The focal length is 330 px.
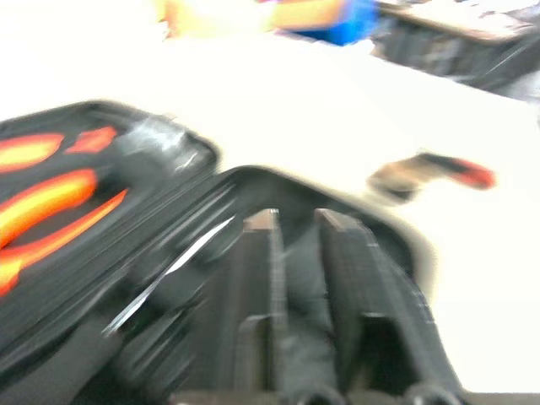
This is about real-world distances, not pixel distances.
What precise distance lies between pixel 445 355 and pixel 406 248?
15.0cm

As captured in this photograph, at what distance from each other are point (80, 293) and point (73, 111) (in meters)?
0.163

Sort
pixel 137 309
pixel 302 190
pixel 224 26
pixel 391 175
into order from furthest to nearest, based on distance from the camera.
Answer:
pixel 224 26 > pixel 391 175 > pixel 302 190 > pixel 137 309

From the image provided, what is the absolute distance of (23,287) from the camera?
0.423ft

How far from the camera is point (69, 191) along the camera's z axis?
0.569ft

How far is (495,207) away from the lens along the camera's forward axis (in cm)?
26.4

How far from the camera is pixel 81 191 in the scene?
0.177m

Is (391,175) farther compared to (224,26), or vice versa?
(224,26)

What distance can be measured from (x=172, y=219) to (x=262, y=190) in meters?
0.060

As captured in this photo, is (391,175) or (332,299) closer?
(332,299)

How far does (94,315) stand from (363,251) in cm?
10.8

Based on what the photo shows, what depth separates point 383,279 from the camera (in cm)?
6.6

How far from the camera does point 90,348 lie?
11.7cm

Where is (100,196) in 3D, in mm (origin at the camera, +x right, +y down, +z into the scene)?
(-90, -4, 178)

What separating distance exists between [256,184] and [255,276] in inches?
5.88

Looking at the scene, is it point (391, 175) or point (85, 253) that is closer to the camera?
point (85, 253)

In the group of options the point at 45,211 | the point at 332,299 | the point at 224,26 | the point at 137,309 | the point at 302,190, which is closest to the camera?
the point at 332,299

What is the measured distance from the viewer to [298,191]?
214 millimetres

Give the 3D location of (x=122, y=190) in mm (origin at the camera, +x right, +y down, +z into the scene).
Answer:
(-81, -7, 183)

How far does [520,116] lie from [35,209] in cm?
55.9

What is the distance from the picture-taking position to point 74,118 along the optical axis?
0.765 ft

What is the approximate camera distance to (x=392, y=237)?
0.196 metres

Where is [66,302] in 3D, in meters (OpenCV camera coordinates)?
(-0.079, 0.038, 0.128)
